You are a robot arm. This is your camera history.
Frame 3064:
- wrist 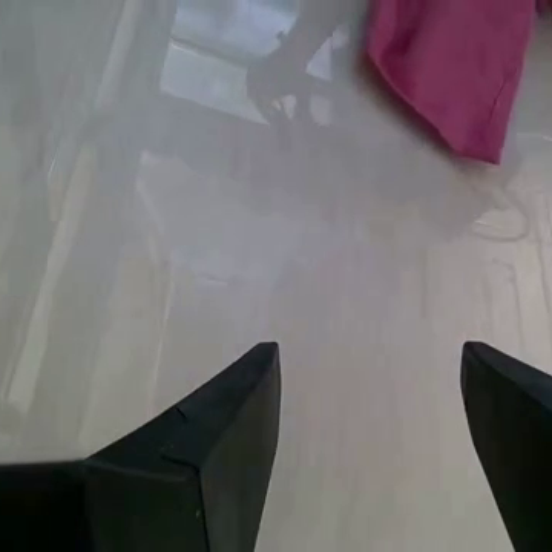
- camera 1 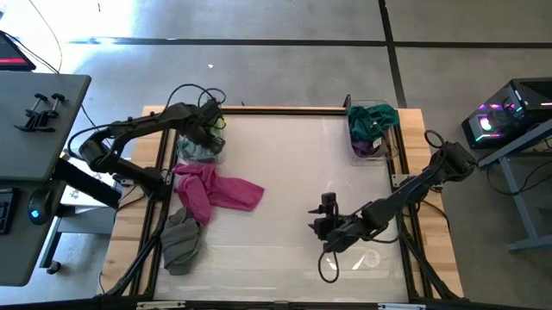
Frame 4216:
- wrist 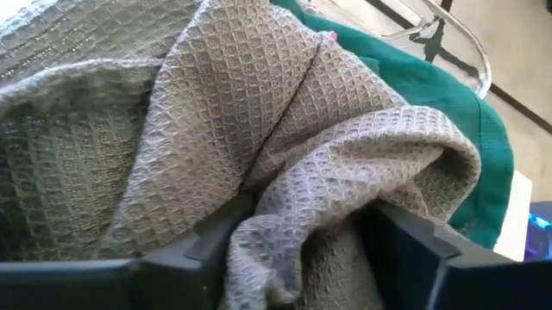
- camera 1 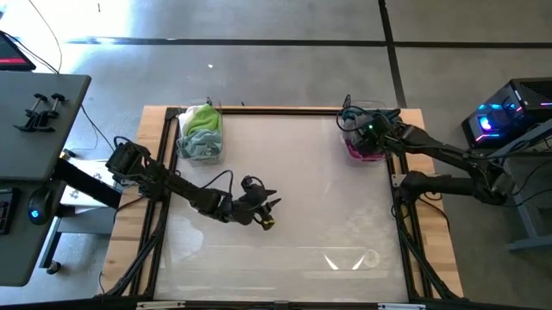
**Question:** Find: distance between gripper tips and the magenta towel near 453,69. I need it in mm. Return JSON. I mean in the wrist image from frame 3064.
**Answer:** {"value_mm": 250}

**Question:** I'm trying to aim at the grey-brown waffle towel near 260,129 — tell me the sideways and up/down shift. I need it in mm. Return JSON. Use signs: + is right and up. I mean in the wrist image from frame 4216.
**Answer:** {"right_mm": -18, "up_mm": 29}

